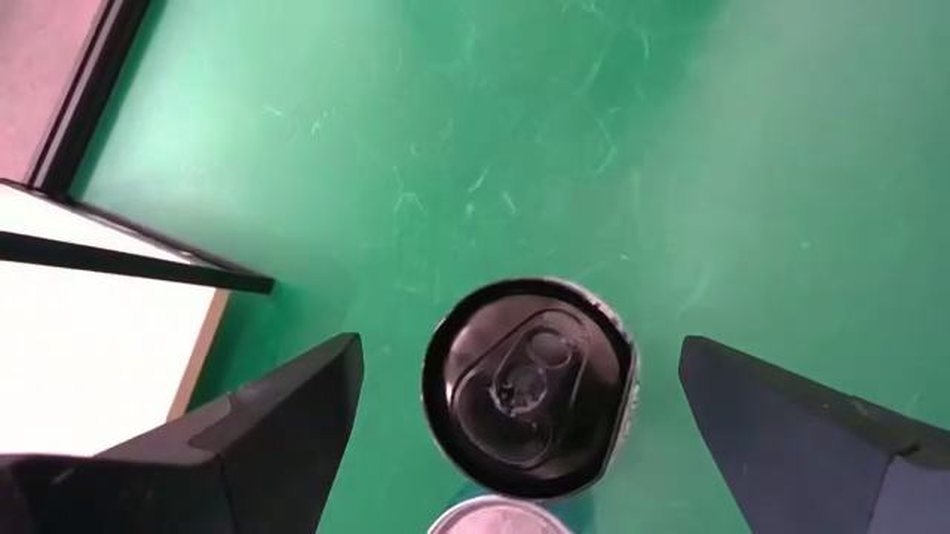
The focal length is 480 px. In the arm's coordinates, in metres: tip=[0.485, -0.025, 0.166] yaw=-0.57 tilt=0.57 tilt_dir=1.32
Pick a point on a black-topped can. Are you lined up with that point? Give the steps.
Black-topped can: pixel (532, 358)
Where the gripper would land: (526, 356)
Offset right in the image ≈ 0.001 m
Offset up in the image ≈ 0.000 m
Image right, in the arm's axes = (cos(yaw), sin(yaw)) = (cos(-0.57), sin(-0.57)) = (0.842, -0.540)
Image up, in the arm's axes = (-sin(yaw), cos(yaw)) = (0.540, 0.842)
Move = offset right × image right + offset up × image up = 0.001 × (0.842, -0.540) + 0.000 × (0.540, 0.842) = (0.001, -0.001) m
Goal = tip + move = (0.485, -0.025) + (0.001, -0.001) = (0.486, -0.026) m
Distance to move = √(0.001² + (-0.001)²) = 0.001 m
Lined up (within 0.02 m)? 0.001 < 0.02, so yes
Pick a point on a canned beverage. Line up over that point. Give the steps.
Canned beverage: pixel (490, 513)
Where the gripper would land: (526, 356)
Offset right in the image ≈ -0.014 m
Offset up in the image ≈ -0.045 m
Image right, in the arm's axes = (cos(yaw), sin(yaw)) = (cos(-0.57), sin(-0.57)) = (0.842, -0.540)
Image up, in the arm's axes = (-sin(yaw), cos(yaw)) = (0.540, 0.842)
Move = offset right × image right + offset up × image up = -0.014 × (0.842, -0.540) + (-0.045) × (0.540, 0.842) = (-0.036, -0.030) m
Goal = tip + move = (0.485, -0.025) + (-0.036, -0.030) = (0.449, -0.055) m
Distance to move = √((-0.036)² + (-0.030)²) = 0.047 m
Lined up to begin with (within 0.02 m)? 0.047 ≥ 0.02, so no
